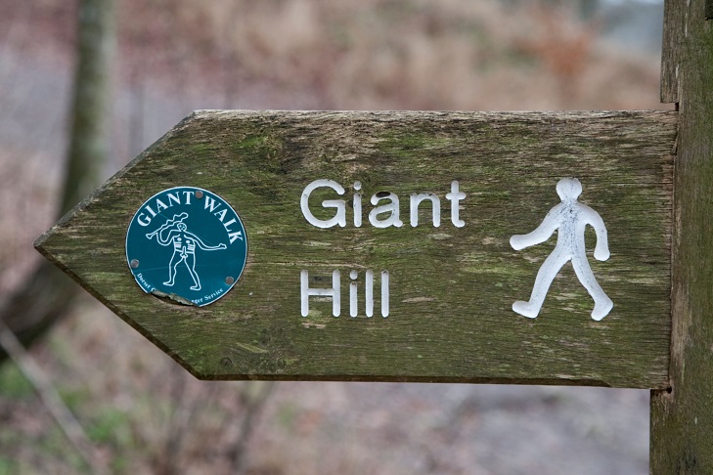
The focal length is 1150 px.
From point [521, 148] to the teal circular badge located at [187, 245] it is 8.4 in.
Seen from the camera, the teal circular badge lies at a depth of 27.9 in.
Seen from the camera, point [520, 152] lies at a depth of 27.5 in.
